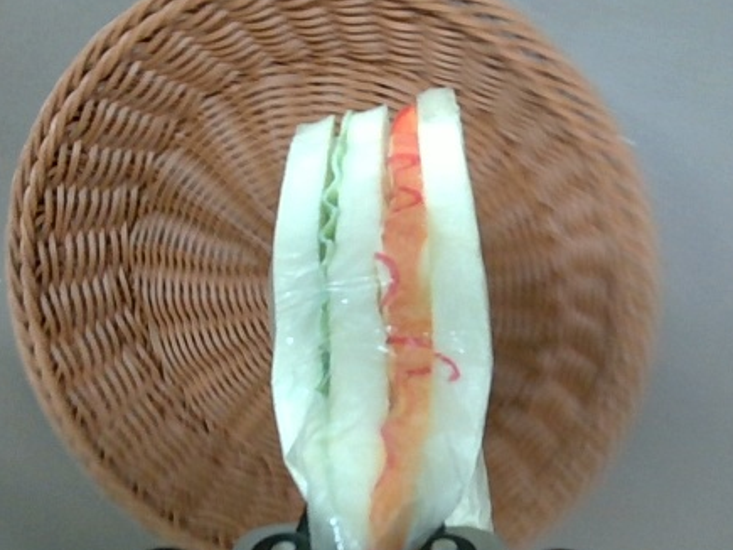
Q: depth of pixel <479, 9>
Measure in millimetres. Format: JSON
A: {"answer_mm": 256}
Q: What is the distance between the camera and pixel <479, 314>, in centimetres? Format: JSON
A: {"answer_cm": 14}
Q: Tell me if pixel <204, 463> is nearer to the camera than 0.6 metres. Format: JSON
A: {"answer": true}
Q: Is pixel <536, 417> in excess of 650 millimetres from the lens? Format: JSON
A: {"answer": false}
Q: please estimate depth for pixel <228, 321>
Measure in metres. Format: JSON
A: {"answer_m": 0.35}
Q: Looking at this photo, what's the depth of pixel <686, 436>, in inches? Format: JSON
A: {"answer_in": 13}
